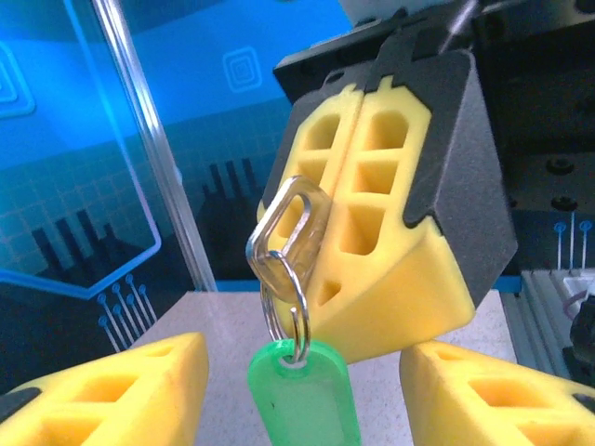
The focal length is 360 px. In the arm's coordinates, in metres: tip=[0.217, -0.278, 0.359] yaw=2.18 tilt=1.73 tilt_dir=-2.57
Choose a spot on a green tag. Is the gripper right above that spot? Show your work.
Green tag: at (304, 400)
Where the gripper would land: (302, 355)
Error right in the image ≈ 0.000 m
Error up in the image ≈ -0.014 m
Image right, in the arm's axes = (cos(yaw), sin(yaw)) = (cos(2.18), sin(2.18)) = (-0.572, 0.820)
Image up, in the arm's axes = (-sin(yaw), cos(yaw)) = (-0.820, -0.572)
Move = error right × image right + error up × image up = 0.000 × (-0.572, 0.820) + (-0.014) × (-0.820, -0.572) = (0.011, 0.008) m
Target = tip + move = (0.217, -0.278) + (0.011, 0.008) = (0.228, -0.270) m
Length of the move = √(0.011² + 0.008²) = 0.014 m
Lined up (within 0.02 m)? 0.014 < 0.02, so yes
